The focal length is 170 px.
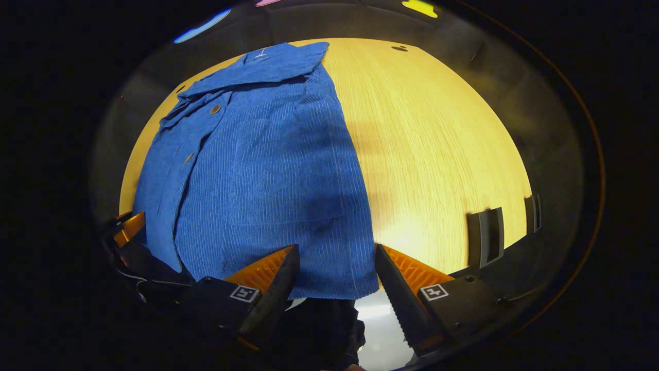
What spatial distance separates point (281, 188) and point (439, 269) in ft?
0.572

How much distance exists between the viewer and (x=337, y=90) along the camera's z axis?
0.196 metres

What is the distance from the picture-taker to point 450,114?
17.9cm

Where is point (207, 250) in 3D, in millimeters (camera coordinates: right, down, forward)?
(-122, 68, 118)

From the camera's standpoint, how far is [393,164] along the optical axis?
0.152 meters

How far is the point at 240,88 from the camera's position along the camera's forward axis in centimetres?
19.6

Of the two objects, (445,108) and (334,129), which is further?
(445,108)

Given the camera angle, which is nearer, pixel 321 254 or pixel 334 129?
pixel 321 254

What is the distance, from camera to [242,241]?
0.410ft

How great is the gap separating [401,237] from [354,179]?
2.84 inches

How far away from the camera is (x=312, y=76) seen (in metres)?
0.188

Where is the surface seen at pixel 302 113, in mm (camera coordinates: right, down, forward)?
(-32, -100, 169)

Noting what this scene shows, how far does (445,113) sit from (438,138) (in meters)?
0.076

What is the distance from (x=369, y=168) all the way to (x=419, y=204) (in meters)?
0.062

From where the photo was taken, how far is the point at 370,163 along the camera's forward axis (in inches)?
6.01

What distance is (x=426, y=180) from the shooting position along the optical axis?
0.145 m

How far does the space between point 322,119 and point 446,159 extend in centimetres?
15.1

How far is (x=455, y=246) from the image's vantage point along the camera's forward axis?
12.2 centimetres

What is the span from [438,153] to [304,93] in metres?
0.189

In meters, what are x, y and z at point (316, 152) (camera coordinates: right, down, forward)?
(-0.013, -0.040, 0.151)

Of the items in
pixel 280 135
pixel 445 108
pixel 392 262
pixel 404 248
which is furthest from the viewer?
pixel 445 108

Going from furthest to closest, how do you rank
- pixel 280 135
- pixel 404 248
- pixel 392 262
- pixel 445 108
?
pixel 445 108 > pixel 280 135 > pixel 404 248 > pixel 392 262

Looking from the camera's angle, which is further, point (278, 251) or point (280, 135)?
point (280, 135)
